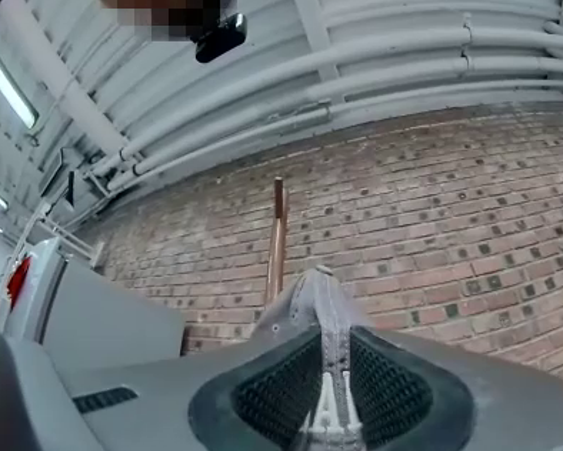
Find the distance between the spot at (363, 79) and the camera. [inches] 36.6
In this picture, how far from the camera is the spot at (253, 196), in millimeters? 1188
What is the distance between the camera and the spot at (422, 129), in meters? 0.946
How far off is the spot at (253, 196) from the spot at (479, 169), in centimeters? 113.3
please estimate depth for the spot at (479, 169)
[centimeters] 67.0
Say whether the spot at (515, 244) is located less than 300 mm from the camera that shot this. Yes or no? no
